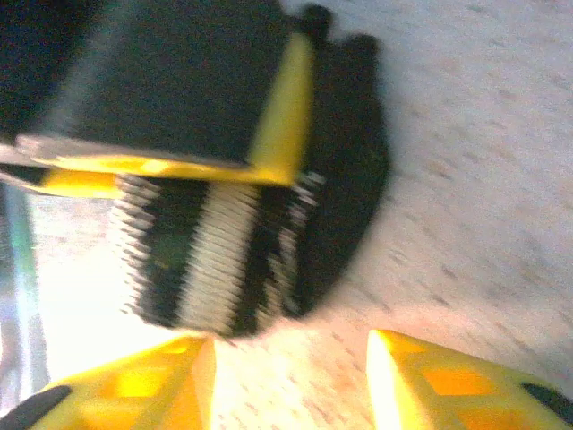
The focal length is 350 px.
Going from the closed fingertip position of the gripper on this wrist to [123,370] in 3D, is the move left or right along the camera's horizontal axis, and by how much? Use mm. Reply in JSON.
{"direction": "left", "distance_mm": 35}

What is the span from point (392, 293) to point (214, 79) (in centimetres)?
7.4

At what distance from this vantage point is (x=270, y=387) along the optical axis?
0.383 feet

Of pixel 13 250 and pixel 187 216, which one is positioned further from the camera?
pixel 13 250

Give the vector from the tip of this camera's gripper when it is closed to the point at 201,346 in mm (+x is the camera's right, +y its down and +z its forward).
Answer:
(-21, -5, -12)

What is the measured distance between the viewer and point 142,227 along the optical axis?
0.077 meters

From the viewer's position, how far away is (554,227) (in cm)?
8.2

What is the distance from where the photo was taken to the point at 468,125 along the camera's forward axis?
97 mm

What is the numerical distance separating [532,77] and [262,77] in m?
0.072

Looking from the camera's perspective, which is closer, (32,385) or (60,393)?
(60,393)

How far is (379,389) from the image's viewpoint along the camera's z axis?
0.277 feet

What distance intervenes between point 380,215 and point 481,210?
0.089 feet

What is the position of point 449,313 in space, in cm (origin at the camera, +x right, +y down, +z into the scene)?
(4.2, 2.5, 9.1)

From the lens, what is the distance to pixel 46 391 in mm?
63

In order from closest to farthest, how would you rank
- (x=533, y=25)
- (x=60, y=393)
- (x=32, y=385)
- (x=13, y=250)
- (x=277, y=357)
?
(x=60, y=393) < (x=533, y=25) < (x=277, y=357) < (x=32, y=385) < (x=13, y=250)

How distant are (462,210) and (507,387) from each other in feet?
0.152

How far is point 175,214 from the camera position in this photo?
0.258ft

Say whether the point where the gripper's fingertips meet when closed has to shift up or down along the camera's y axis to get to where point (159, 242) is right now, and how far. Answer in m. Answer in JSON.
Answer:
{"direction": "up", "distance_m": 0.029}

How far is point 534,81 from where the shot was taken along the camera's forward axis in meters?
0.090

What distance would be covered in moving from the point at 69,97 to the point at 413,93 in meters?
0.093

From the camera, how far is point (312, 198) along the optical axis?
10.0cm

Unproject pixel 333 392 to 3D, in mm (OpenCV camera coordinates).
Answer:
(14, 52, 104)

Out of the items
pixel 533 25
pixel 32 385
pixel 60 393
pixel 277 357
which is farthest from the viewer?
pixel 32 385

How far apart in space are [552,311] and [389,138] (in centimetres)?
6.3

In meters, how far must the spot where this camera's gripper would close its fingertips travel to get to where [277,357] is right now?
0.028

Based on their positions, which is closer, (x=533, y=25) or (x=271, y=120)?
(x=271, y=120)

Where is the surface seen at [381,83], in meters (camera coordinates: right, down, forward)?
(0.031, -0.044, 0.115)
